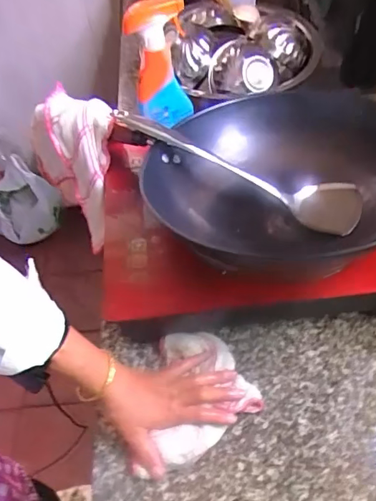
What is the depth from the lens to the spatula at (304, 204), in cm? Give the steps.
Edge pixels: (115, 121), (363, 200)
Physical size across the view ~ 35.5 cm
Apparent size = sqrt((363 - 115)**2 + (200 - 121)**2) = 260 px
Focal length ~ 460 px
Depth = focal length * physical size / apparent size = 460 * 35.5 / 260 = 62.8 cm
